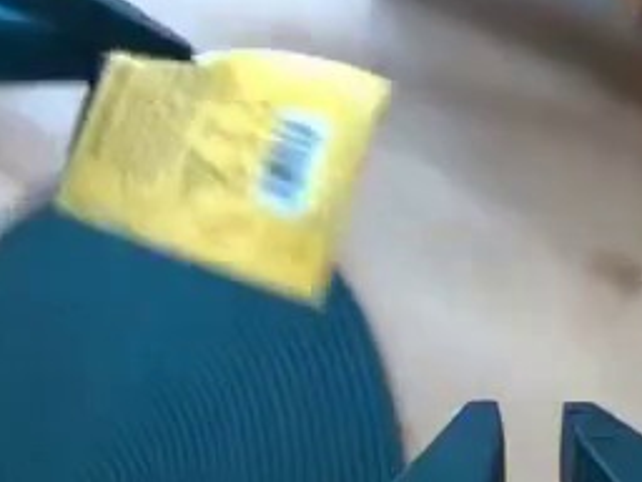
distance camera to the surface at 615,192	25.9 centimetres
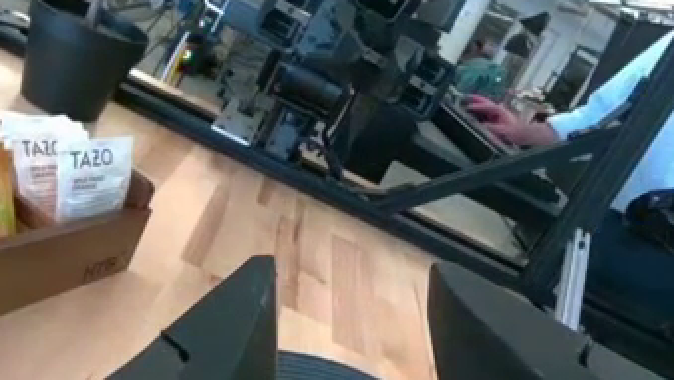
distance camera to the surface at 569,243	69.9 centimetres
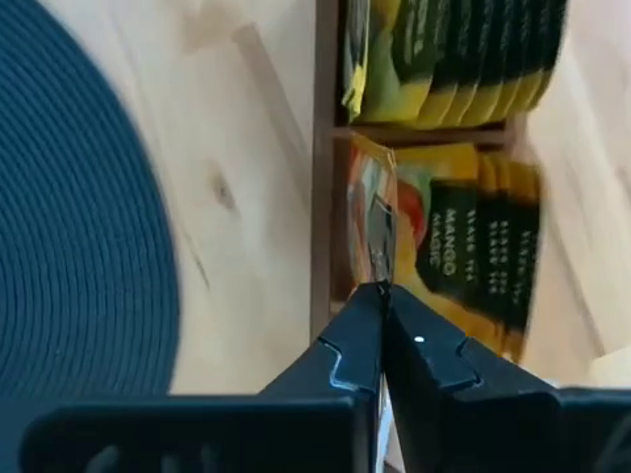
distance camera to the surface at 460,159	13.9 centimetres
